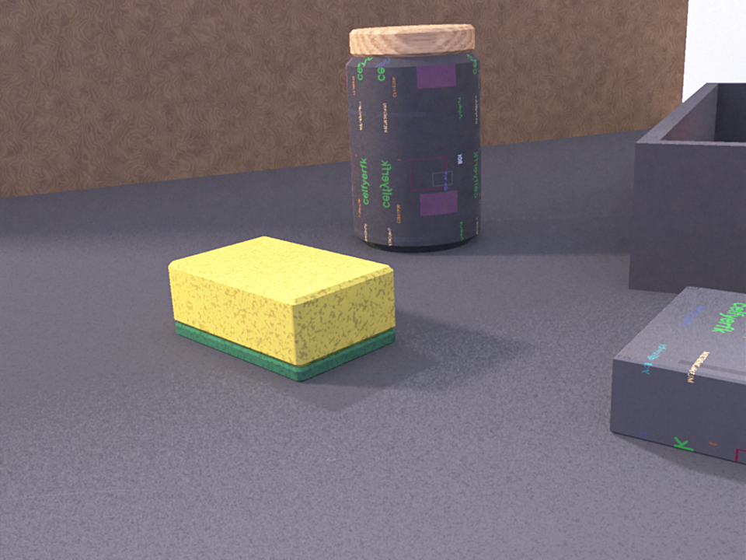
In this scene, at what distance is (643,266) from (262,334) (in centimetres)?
20.1

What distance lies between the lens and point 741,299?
34.2cm

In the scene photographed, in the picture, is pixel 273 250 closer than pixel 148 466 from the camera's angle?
No

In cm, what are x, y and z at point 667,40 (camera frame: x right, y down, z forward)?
(31.7, -25.8, 93.7)

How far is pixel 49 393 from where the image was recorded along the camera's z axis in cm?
35.4

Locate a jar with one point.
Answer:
[415,137]

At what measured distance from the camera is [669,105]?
96.1 cm

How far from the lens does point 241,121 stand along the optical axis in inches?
31.46

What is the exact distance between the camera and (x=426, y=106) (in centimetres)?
49.5

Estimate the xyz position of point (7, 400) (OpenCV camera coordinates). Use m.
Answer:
(-0.147, 0.048, 0.350)

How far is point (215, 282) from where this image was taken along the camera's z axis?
0.377 m

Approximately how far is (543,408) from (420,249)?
21.5cm

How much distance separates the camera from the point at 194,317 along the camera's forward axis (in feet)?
1.299

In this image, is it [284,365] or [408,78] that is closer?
[284,365]

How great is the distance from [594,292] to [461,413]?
6.04 inches

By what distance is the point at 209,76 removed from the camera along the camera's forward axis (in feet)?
2.553

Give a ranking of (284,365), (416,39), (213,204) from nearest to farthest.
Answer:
(284,365) < (416,39) < (213,204)

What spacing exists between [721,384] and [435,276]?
0.223 m
